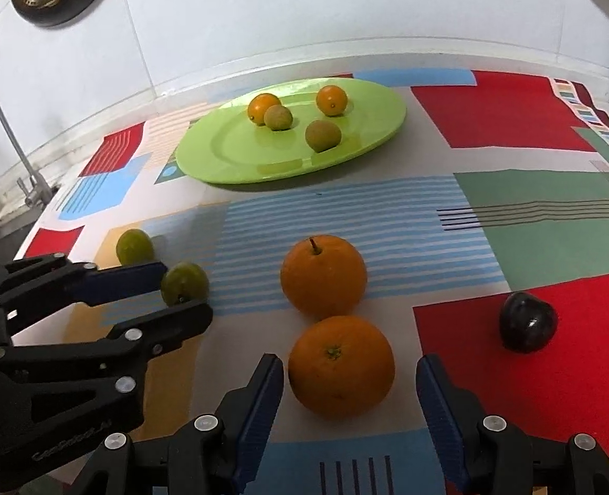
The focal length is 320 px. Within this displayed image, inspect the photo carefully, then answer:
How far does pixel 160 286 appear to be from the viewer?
0.579 feet

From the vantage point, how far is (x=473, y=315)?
13.9cm

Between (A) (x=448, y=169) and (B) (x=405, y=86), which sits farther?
(B) (x=405, y=86)

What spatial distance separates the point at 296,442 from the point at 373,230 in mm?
126

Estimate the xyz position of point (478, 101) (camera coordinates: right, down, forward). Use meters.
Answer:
(0.189, -0.172, 0.301)

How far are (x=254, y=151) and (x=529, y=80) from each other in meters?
0.375

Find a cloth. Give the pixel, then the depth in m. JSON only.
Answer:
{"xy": [555, 228], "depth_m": 0.164}

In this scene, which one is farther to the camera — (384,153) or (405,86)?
(405,86)

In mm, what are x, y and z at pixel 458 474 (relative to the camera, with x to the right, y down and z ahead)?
(36, 56, 58)

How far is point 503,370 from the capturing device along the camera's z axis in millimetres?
116

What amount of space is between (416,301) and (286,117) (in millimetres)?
213

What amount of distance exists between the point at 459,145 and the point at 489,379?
201 mm

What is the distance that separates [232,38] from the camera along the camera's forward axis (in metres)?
0.345

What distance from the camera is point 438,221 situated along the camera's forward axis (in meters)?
0.187

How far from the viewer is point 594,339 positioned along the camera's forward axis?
110 millimetres

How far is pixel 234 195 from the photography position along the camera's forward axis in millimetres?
245

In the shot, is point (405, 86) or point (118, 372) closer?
point (118, 372)

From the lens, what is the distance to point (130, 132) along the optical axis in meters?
0.400
